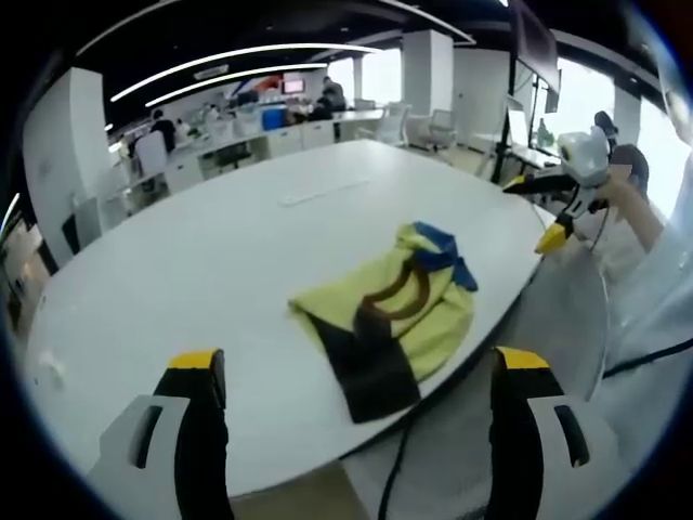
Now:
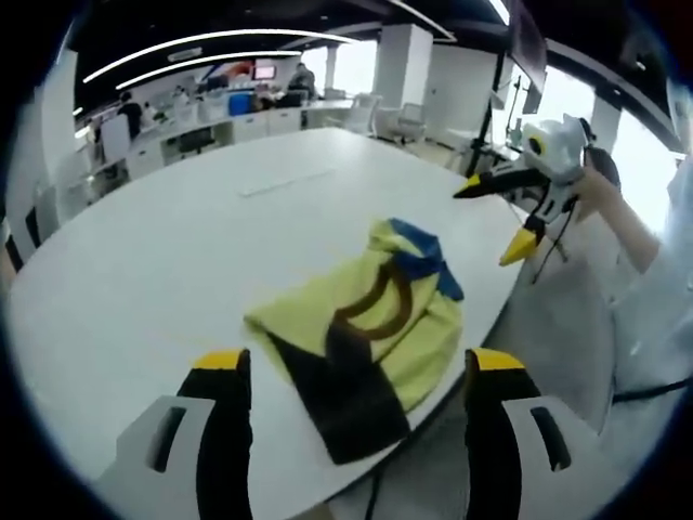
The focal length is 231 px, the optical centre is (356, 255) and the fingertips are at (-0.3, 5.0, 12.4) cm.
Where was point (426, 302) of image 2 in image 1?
[441, 291]
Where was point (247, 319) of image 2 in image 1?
[291, 303]
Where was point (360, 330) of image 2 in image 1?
[383, 312]
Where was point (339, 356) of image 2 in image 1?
[365, 332]
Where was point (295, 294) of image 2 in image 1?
[330, 283]
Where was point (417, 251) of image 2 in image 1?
[435, 248]
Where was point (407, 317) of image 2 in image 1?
[424, 303]
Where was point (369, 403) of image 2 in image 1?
[387, 372]
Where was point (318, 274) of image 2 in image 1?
[351, 269]
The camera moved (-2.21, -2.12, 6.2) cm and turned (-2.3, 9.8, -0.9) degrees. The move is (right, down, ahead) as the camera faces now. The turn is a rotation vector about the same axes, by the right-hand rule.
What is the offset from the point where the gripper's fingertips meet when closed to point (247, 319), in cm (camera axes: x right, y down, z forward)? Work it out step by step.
Match in image 1: (291, 303)
Lens distortion: too large to triangulate
Estimated depth ≈ 25.7 cm
Right of the camera ≈ -13.5 cm
Down from the camera ≈ 7.9 cm
From the fingertips = (right, down, depth) - fingertips = (-13.5, 7.9, 25.7) - (-0.3, 5.0, 12.4) = (-13.2, 2.9, 13.3) cm
Between the fingers? no
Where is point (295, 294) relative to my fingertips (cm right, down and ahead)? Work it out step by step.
Match in image 1: (330, 283)
Lens distortion: small
Corrected for the turn = (330, 283) rotated by (2.3, -9.8, 0.9) degrees = (289, 274)
Disparity in y = 274 - 294 = -20 px
Pixels from centre = 274 - 255 = 19 px
Depth = (focal length * move down - pixels from centre * move ahead) / disparity = (231 * (-2.12) - 19 * 6.2) / (-20) = (-489.72 - 117.8) / (-20) = -607.52 / (-20) = 30.4 cm
Right of the camera ≈ -8.3 cm
Down from the camera ≈ 5.2 cm
From the fingertips = (right, down, depth) - fingertips = (-8.3, 5.2, 30.4) - (-0.3, 5.0, 12.4) = (-8.0, 0.2, 18.0) cm
Between the fingers? no
